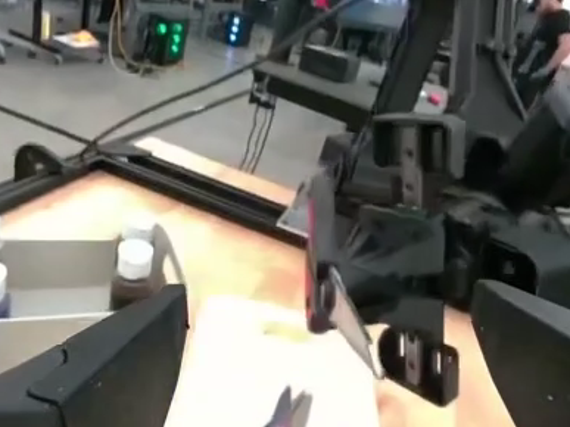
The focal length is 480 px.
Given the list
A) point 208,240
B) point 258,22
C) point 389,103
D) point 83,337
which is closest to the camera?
point 83,337

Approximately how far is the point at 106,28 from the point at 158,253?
4.58 m

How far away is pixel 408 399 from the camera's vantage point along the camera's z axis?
0.46 meters

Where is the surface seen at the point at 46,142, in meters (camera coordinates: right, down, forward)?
(-1.330, -0.397, 2.634)

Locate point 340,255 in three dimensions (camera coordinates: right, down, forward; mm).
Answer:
(31, 24, 270)

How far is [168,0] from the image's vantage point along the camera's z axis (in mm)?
4907

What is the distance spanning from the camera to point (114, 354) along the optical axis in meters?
0.07

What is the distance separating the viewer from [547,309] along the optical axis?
0.09 metres

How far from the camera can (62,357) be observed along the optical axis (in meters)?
0.07

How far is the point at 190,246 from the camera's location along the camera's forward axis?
588 mm

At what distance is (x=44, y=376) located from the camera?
0.07m

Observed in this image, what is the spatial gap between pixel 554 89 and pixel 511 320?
23.8 cm

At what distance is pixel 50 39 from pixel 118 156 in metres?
3.89

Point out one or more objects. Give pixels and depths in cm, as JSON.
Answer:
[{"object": "held scissors", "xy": [321, 276], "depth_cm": 25.6}]

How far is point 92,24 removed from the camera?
4.37 meters

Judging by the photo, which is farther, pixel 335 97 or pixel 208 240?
pixel 335 97

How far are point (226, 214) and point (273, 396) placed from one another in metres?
0.31

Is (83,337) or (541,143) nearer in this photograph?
(83,337)
